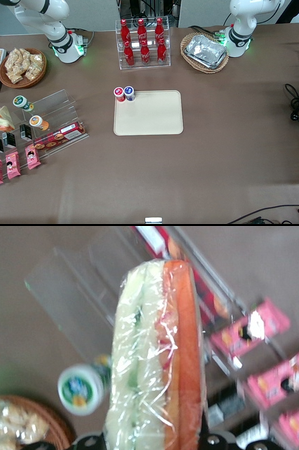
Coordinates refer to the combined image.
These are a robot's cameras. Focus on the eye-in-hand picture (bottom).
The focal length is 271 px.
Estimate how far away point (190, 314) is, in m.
0.131
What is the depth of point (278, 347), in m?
0.509
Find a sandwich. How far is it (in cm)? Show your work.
Pixel: (157, 373)
Endpoints: (112, 371), (205, 381)
Span in pixels = sqrt((205 - 112)^2 + (381 - 371)^2) = 94 px
Actual span ≈ 4.3 cm
Distance = focal length * actual span / span in pixels = 271 * 4.3 / 94 = 12.4 cm
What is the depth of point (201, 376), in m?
0.126
